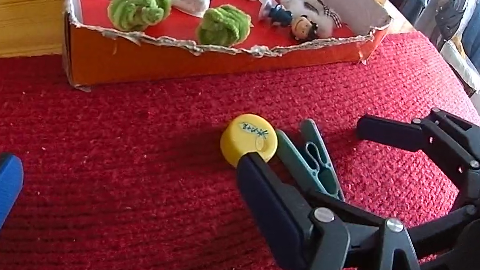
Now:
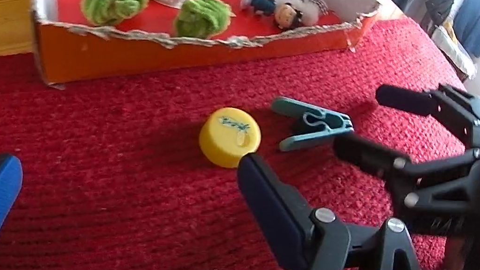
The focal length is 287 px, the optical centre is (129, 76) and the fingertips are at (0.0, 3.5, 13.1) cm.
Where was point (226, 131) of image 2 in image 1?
[247, 136]
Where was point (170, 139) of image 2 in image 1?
[192, 143]
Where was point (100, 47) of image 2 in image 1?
[130, 52]
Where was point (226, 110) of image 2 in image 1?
[246, 117]
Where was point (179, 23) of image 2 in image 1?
[202, 31]
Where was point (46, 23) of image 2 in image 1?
[79, 25]
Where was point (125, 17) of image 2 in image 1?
[150, 23]
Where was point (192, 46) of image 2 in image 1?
[217, 54]
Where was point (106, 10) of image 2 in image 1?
[132, 16]
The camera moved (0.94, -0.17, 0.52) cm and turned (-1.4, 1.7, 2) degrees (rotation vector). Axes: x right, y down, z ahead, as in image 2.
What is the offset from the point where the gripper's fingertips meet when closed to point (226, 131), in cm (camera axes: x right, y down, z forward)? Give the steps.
Same point in image 1: (247, 136)
Lens distortion: too large to triangulate
Depth: about 13.7 cm
Right of the camera: about 4.9 cm
Down from the camera: about 2.8 cm
From the fingertips = (right, down, depth) - fingertips = (4.9, 2.8, 13.7) - (0.0, 3.5, 13.1) = (4.9, -0.7, 0.6) cm
Between the fingers? maybe
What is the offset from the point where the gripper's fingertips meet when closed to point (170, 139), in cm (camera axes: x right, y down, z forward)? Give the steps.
Same point in image 1: (192, 143)
Lens distortion: too large to triangulate
Depth: about 14.6 cm
Right of the camera = (x - centre x) * depth / focal length = (170 - 129) * 14.6 / 287 = 2.1 cm
Down from the camera = (y - centre y) * depth / focal length = (139 - 76) * 14.6 / 287 = 3.2 cm
From the fingertips = (right, down, depth) - fingertips = (2.1, 3.2, 14.6) - (0.0, 3.5, 13.1) = (2.1, -0.3, 1.5) cm
Between the fingers? no
